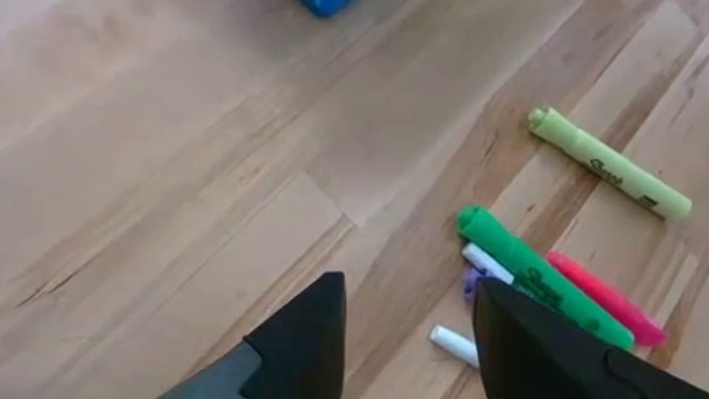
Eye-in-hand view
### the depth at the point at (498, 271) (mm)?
282 mm.

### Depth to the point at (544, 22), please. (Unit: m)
0.358 m.

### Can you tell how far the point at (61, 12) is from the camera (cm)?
25.8 cm.

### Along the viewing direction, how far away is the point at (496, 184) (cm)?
31.0 cm.

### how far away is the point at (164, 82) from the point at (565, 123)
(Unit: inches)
9.0 in.

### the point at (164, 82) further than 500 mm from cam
Nope.

